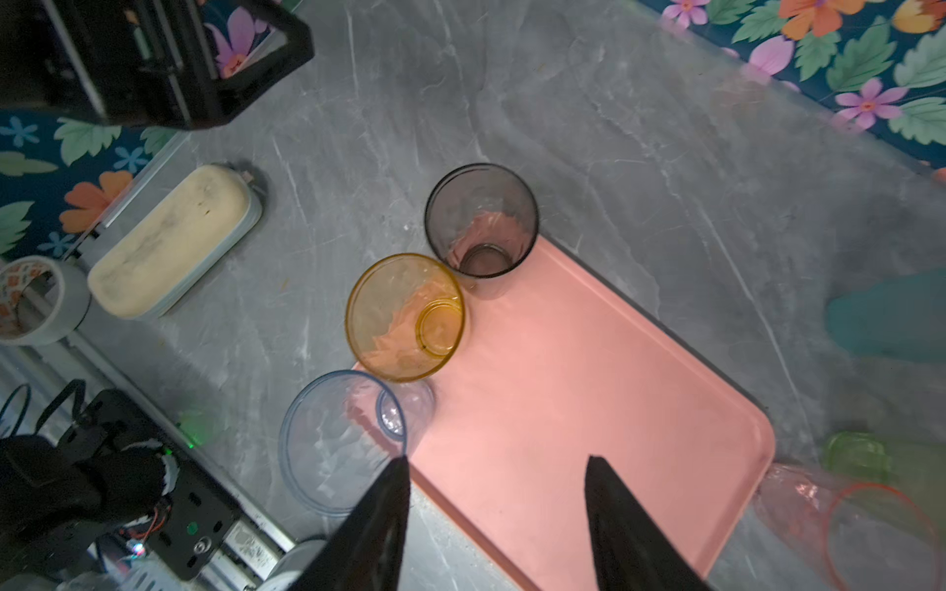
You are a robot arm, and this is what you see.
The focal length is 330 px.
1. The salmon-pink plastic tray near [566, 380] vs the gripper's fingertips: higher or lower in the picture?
Higher.
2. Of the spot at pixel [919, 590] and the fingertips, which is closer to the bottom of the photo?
The spot at pixel [919, 590].
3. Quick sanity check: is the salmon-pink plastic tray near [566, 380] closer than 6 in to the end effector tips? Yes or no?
No.
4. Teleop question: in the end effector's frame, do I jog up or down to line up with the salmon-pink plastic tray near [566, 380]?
Down.
